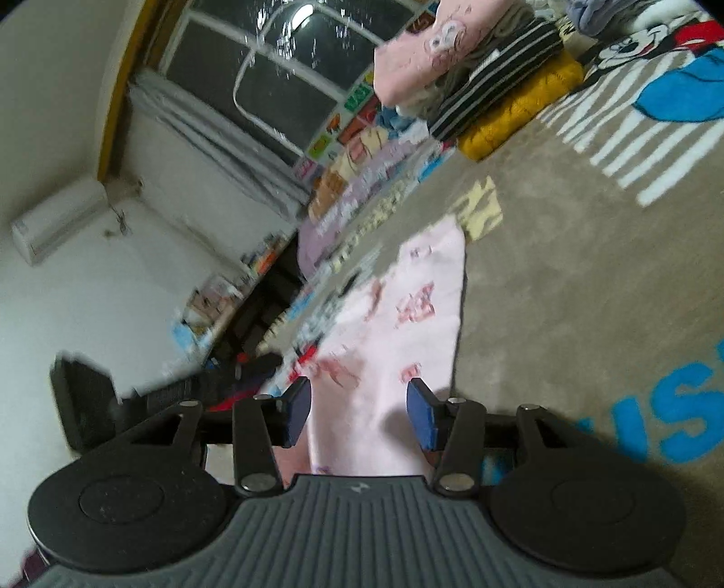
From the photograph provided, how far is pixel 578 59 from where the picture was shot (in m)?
0.224

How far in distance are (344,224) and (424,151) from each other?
57.0cm

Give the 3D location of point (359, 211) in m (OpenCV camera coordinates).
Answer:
(0.007, -0.366, 1.285)

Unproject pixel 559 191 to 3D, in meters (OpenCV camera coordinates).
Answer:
(0.127, -0.072, 0.178)

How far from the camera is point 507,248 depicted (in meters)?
0.198

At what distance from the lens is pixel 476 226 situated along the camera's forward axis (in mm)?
262

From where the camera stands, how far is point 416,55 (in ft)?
0.932

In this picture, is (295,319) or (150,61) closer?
(295,319)

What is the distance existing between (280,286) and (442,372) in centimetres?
231.6

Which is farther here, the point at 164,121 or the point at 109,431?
the point at 164,121

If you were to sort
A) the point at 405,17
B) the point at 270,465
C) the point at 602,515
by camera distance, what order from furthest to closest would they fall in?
the point at 405,17, the point at 270,465, the point at 602,515

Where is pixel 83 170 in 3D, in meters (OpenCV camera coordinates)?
(-2.091, -1.021, 1.765)

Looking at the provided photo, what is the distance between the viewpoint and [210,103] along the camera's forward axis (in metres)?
1.657

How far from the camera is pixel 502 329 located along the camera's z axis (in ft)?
0.512

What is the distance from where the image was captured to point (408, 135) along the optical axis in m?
1.097

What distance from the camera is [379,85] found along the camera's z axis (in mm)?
319

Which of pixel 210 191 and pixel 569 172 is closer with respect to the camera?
pixel 569 172

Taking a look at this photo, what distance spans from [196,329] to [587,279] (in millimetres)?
2048

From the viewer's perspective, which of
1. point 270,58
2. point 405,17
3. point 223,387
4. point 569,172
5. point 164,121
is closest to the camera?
point 569,172

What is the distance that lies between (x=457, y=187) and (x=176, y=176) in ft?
7.604

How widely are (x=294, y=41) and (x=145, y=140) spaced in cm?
135.5

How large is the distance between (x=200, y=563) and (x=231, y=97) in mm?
2143

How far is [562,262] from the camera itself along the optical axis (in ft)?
0.466
